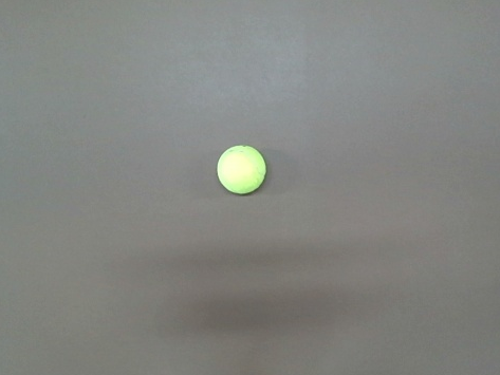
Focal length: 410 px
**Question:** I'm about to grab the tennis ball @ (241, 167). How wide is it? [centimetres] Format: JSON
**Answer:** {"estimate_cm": 6.5}

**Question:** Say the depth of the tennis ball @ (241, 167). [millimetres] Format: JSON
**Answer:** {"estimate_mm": 539}

